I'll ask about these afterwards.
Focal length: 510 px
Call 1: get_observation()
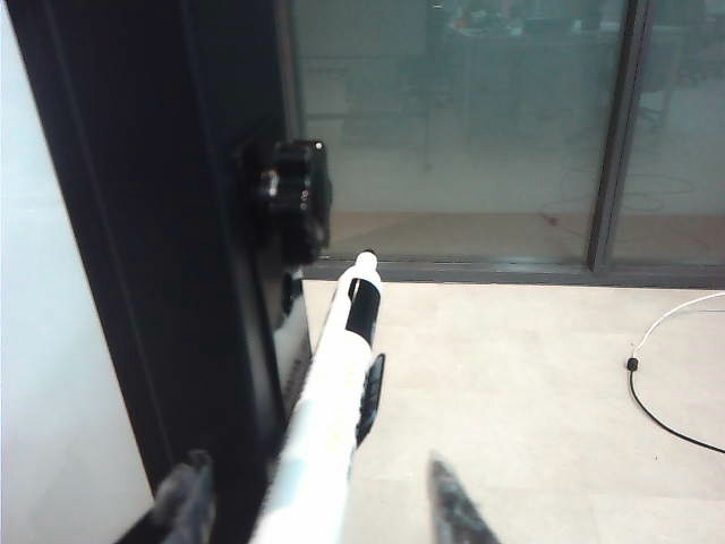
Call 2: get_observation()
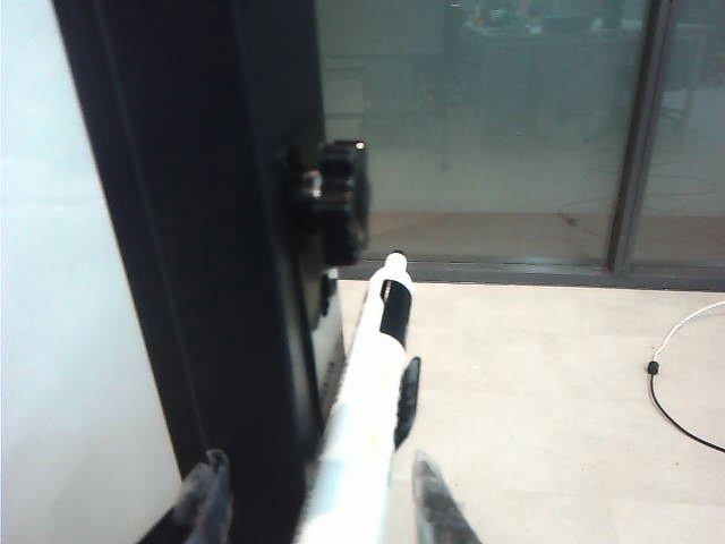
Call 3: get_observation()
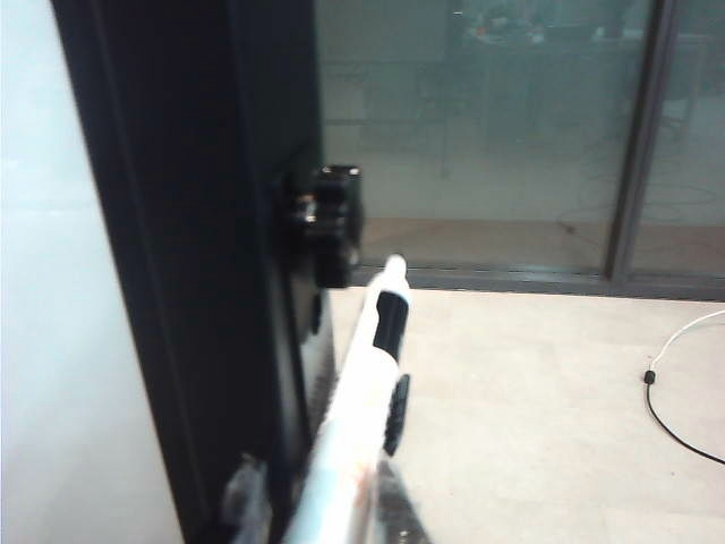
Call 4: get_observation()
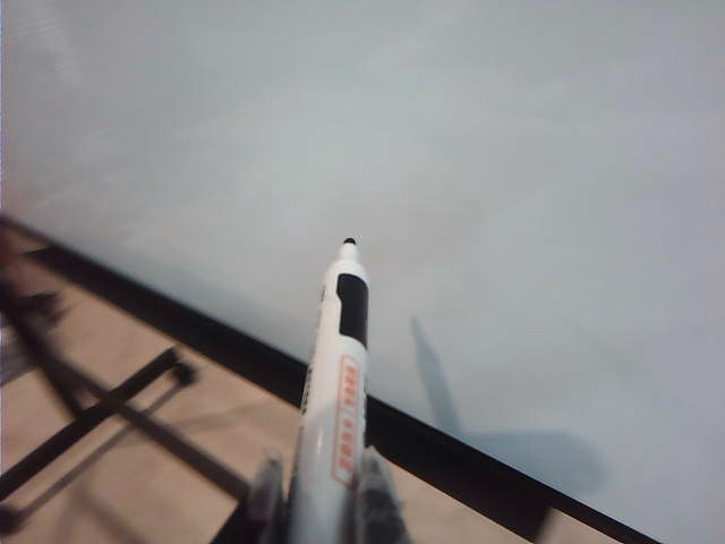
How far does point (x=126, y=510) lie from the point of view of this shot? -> 1121 millimeters
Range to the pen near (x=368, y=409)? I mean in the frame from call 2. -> 109 millimeters
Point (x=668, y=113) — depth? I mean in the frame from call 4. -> 180 millimeters
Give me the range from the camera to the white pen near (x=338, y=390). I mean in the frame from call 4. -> 112 millimeters
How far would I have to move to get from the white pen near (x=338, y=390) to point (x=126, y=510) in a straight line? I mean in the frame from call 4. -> 1238 millimeters
